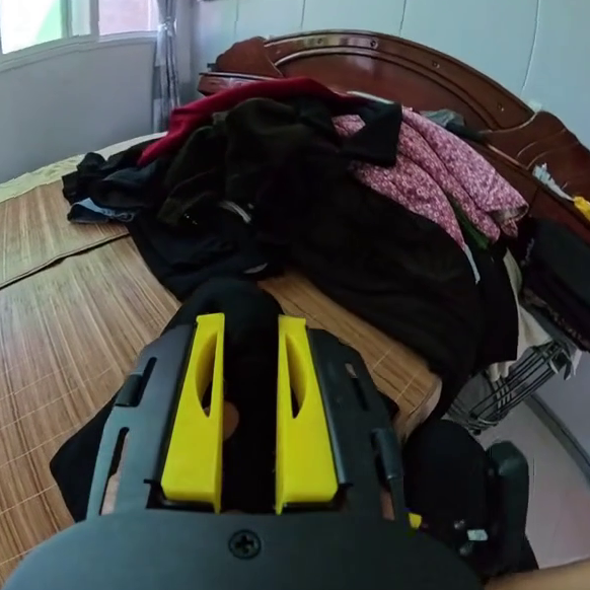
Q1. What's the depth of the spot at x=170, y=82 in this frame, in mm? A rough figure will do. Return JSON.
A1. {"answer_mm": 1716}

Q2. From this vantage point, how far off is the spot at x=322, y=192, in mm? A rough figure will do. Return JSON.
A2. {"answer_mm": 581}

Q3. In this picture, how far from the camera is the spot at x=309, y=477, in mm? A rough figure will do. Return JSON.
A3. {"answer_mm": 61}

